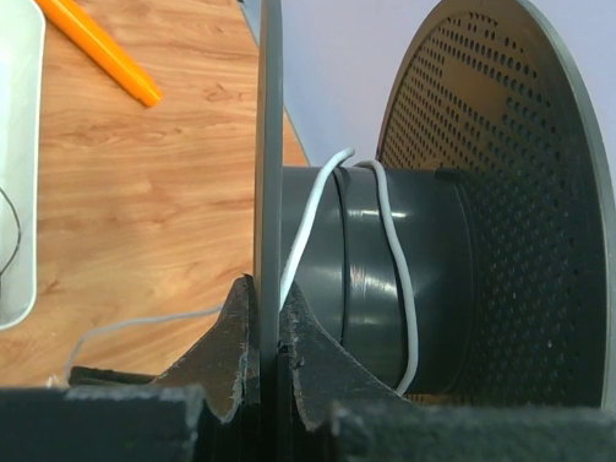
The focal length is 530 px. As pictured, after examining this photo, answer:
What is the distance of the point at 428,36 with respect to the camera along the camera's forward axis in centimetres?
20.3

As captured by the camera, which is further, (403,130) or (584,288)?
(403,130)

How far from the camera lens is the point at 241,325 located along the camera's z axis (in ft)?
0.350

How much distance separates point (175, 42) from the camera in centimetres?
76.7

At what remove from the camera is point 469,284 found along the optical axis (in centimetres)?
16.0

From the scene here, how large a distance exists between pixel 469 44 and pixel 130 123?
1.801ft

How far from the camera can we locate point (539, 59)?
0.138 m

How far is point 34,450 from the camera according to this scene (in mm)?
32

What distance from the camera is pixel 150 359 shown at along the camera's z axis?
543 millimetres

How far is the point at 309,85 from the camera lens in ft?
3.232

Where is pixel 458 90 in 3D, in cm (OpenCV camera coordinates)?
(5.0, -4.7, 17.9)

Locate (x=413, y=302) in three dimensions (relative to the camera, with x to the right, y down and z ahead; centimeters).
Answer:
(3.0, 2.1, 15.7)

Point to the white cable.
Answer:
(402,278)

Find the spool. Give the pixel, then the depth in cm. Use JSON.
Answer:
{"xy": [505, 211], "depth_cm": 14.7}

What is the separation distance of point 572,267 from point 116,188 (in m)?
0.547

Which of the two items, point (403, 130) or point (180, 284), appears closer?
point (403, 130)

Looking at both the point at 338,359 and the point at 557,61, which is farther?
the point at 557,61

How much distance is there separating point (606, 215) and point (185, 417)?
11.0cm

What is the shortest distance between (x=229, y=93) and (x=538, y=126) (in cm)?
73.0
